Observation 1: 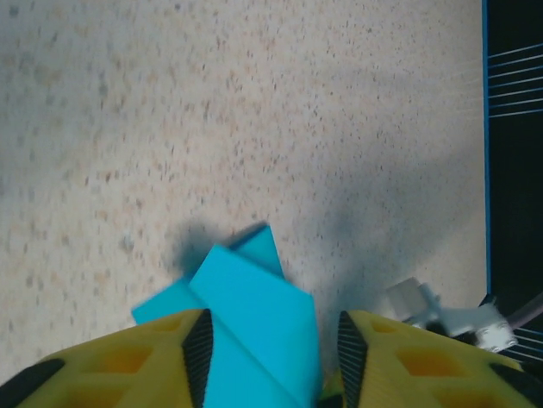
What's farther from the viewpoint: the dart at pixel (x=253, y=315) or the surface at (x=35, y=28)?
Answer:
The dart at pixel (x=253, y=315)
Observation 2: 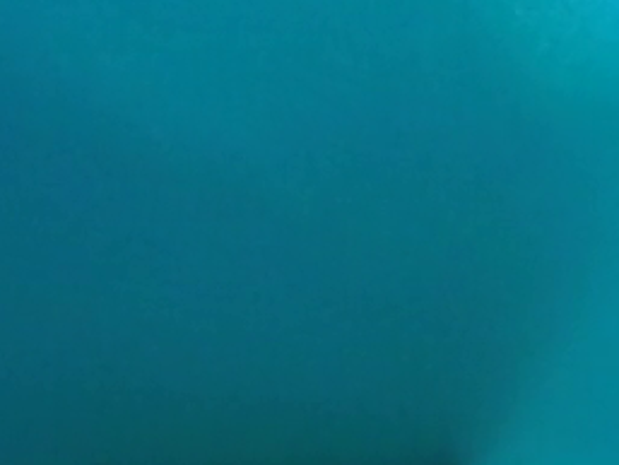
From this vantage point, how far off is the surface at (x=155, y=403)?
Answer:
About 67 millimetres
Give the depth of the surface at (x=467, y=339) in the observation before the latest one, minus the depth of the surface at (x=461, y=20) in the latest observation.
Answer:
132 millimetres
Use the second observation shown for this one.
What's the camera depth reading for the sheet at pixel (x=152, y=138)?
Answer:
About 57 millimetres
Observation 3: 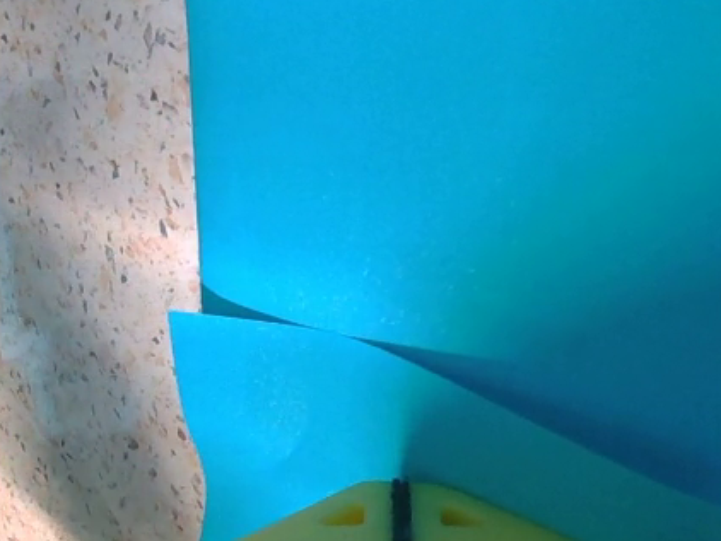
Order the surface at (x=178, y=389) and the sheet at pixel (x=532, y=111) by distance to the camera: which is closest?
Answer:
The sheet at pixel (x=532, y=111)
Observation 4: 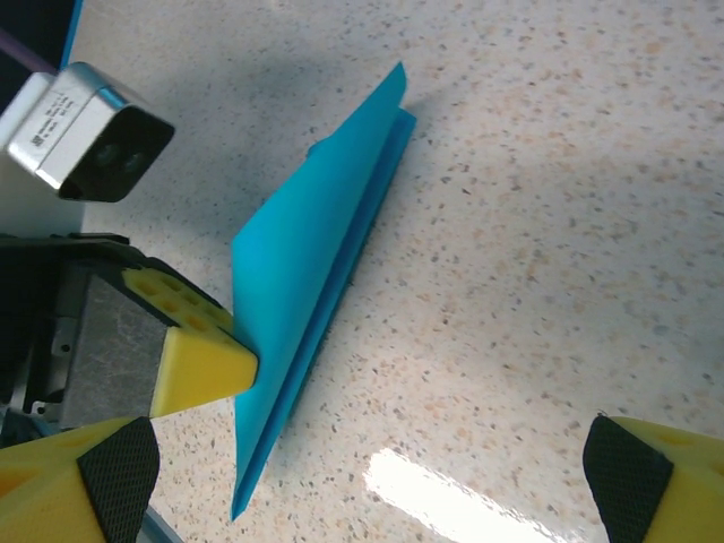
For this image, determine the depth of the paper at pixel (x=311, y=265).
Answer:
About 177 millimetres
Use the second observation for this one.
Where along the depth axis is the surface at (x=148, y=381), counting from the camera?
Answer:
About 66 millimetres
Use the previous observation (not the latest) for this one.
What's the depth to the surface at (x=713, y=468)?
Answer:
About 67 millimetres
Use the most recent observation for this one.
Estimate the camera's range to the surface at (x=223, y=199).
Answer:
About 298 millimetres
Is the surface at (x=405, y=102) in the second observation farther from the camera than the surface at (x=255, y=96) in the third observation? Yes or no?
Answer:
No
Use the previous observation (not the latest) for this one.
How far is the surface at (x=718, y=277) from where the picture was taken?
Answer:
About 63 millimetres
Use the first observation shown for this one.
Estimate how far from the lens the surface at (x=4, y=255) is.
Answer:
About 127 millimetres
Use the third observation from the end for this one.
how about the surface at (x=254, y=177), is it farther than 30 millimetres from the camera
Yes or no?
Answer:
Yes
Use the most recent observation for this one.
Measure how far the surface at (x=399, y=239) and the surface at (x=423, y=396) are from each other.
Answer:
About 70 millimetres
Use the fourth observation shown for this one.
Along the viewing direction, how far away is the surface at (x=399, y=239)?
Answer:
About 202 millimetres
